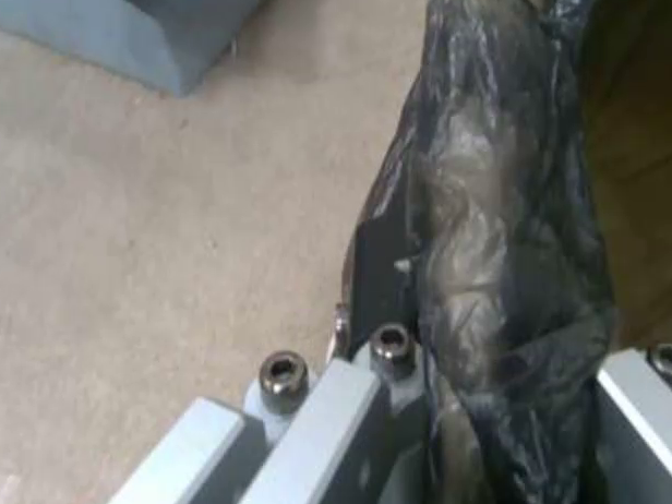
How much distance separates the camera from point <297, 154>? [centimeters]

~56.1 cm

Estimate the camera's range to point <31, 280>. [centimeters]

~52.7 cm

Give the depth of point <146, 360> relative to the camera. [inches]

~18.4 in

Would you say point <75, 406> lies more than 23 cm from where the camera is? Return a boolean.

True

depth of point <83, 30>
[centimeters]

~63.3 cm

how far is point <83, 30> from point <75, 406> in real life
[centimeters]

~35.1 cm

